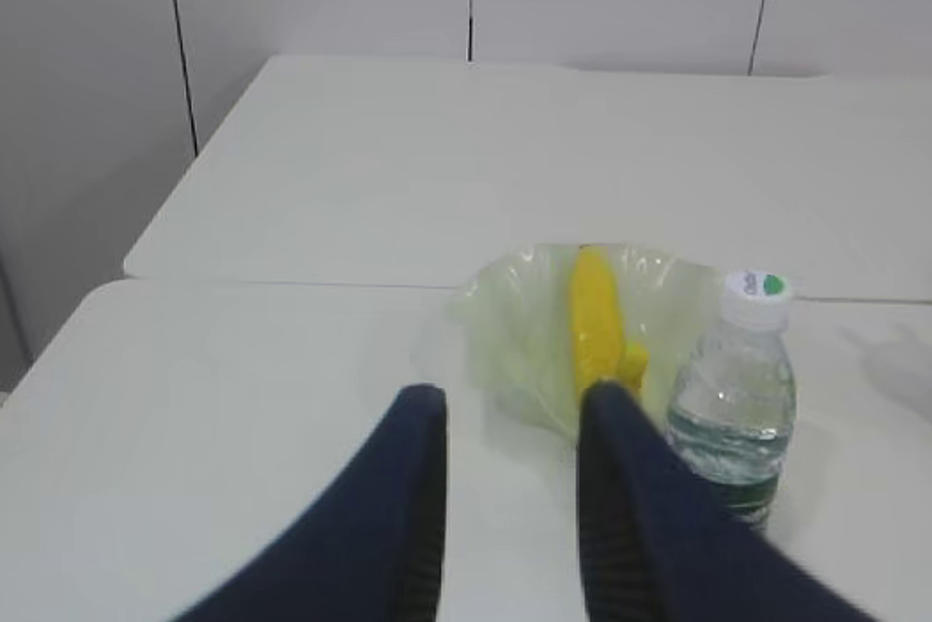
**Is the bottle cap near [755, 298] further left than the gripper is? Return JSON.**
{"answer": false}

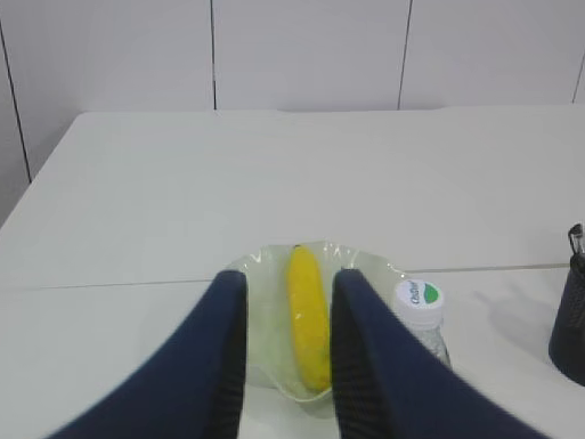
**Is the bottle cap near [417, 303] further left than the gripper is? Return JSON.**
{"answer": false}

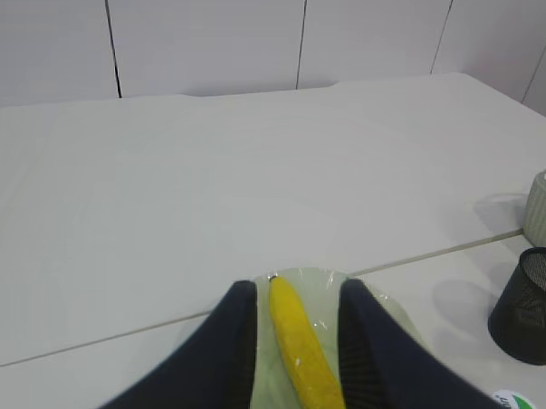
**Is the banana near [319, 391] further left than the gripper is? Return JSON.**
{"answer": false}

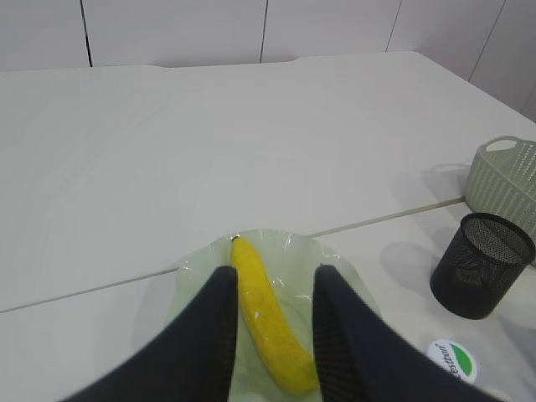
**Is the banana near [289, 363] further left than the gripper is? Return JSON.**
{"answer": false}

